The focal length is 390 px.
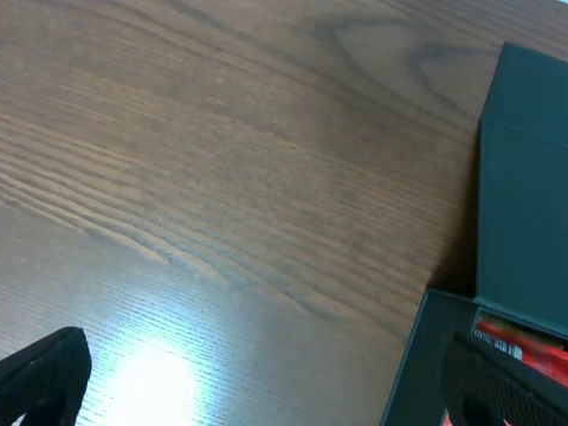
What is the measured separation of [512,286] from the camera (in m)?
0.280

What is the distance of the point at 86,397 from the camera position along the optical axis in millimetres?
331

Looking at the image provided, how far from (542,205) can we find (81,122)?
41.1cm

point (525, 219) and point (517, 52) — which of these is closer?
point (525, 219)

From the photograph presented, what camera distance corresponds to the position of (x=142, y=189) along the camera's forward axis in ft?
1.133

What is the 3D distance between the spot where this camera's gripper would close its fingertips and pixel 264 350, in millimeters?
261

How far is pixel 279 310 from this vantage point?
0.343 meters

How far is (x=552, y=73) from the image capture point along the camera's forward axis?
14.59 inches

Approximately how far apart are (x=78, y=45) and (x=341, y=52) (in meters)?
0.249

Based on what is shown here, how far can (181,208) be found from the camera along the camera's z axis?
13.61 inches

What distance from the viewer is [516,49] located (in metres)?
0.371

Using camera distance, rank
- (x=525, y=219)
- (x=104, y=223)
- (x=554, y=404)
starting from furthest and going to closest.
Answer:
1. (x=104, y=223)
2. (x=525, y=219)
3. (x=554, y=404)

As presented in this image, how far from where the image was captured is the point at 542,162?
35.2 cm

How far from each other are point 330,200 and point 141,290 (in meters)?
0.189

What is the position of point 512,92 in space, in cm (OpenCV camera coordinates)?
(21.2, -11.2, 36.8)

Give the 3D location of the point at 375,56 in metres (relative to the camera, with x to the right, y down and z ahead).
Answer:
(0.085, -0.147, 0.365)

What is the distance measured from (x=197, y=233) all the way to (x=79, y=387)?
0.258 metres

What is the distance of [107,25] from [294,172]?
0.228 meters

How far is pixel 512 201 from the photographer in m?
0.322

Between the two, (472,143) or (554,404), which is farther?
(472,143)

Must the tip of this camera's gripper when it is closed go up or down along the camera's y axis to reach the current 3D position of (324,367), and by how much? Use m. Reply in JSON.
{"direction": "down", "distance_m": 0.103}

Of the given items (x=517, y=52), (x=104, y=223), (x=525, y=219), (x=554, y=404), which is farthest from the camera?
(x=517, y=52)

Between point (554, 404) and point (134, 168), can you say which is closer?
point (554, 404)

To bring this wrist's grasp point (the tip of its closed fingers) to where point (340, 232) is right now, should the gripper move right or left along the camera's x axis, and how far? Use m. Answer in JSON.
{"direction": "right", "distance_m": 0.057}

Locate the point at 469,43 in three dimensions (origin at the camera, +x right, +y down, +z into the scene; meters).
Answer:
(0.173, -0.160, 0.370)

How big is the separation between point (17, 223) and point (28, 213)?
14mm

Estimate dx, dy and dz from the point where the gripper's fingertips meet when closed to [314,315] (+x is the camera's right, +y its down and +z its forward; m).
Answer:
(0.033, 0.057, 0.250)
